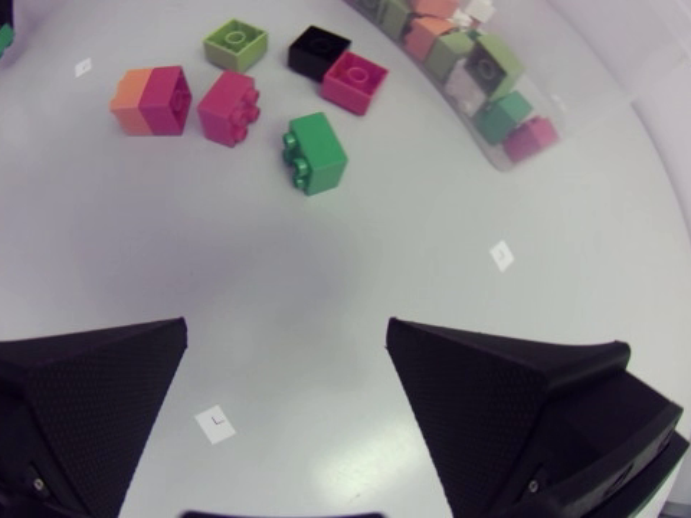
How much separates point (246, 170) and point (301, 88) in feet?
0.234

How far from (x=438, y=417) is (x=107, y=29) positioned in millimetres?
353

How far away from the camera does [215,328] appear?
0.154 meters

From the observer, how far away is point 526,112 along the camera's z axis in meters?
0.159

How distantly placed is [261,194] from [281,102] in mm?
66

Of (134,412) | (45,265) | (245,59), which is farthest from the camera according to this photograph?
(245,59)

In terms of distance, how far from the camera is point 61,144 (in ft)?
0.499

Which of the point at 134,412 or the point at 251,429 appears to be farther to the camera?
the point at 251,429

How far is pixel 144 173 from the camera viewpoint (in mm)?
162

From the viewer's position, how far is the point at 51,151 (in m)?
0.149

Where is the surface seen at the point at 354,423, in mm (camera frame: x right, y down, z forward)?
(8, 87, 159)

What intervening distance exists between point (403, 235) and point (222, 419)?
0.140 m

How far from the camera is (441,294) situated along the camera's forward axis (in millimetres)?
183

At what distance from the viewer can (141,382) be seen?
72 millimetres

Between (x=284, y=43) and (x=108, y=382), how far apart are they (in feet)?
0.782

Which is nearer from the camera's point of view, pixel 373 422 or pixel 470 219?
pixel 373 422

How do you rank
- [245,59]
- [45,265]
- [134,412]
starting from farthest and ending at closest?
[245,59] > [45,265] > [134,412]

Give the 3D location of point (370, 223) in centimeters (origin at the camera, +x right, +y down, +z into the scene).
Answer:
(1.4, -2.0, 18.3)

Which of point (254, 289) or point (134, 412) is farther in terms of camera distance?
point (254, 289)

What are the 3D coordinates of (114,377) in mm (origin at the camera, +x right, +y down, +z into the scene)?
(-52, 29, 58)

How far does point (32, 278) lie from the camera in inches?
5.21

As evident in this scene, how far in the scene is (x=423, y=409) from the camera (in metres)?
0.092

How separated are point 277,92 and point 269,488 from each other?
0.238 metres
